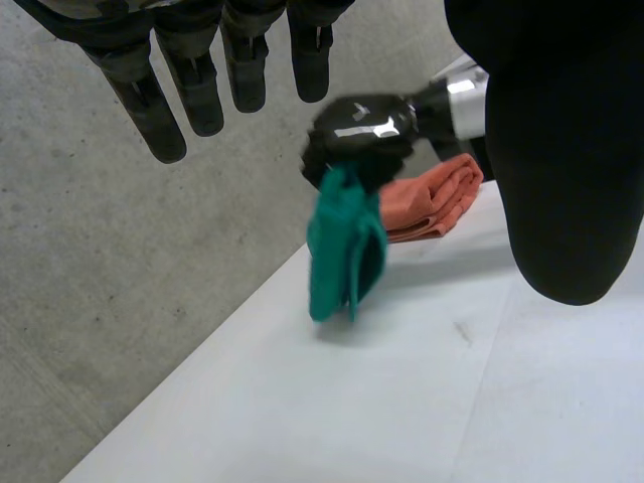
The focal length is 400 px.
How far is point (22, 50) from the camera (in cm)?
60.4
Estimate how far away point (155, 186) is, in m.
0.727
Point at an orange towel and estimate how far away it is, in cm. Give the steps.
Pixel: (421, 206)
Endpoints: (422, 174), (446, 233)
Size in the image = sqrt((446 - 422)^2 + (233 - 174)^2) = 64 px
True size ≈ 10.7 cm
Depth = focal length * true size / size in the image = 400 * 10.7 / 64 = 66.9 cm
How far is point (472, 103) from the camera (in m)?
0.391
